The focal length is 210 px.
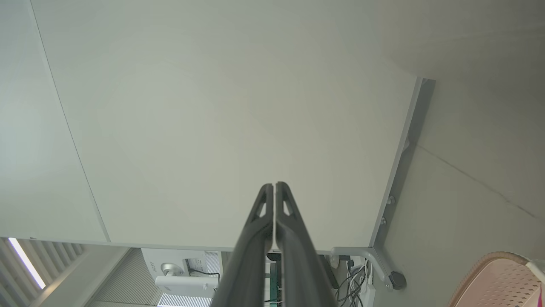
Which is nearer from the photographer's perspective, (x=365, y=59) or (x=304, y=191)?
(x=365, y=59)

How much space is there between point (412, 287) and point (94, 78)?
1240 millimetres

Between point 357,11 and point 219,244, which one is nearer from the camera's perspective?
point 357,11

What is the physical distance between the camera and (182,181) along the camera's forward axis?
76.8 cm

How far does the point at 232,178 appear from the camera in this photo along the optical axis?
768 mm

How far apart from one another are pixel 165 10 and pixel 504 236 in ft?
3.271

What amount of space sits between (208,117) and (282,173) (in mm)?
319

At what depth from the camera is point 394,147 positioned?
726 mm

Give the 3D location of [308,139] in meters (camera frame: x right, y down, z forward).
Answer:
(0.129, -0.044, 0.718)

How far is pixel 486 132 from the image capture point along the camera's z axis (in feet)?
1.560

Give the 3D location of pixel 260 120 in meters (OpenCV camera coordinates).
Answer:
(-0.032, -0.105, 0.696)

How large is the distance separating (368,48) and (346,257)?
1076mm

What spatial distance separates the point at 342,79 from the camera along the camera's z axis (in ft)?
2.133

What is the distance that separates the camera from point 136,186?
0.773m

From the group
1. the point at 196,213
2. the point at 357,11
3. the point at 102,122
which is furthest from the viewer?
the point at 196,213

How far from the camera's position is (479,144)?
19.38 inches

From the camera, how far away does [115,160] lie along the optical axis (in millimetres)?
736

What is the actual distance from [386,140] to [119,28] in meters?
0.901

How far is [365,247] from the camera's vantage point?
877 millimetres

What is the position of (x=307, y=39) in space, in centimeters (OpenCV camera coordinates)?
(10.7, -33.0, 61.3)

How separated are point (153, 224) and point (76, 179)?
0.318 meters

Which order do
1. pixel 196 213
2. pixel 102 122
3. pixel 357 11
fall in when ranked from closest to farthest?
pixel 357 11 → pixel 102 122 → pixel 196 213
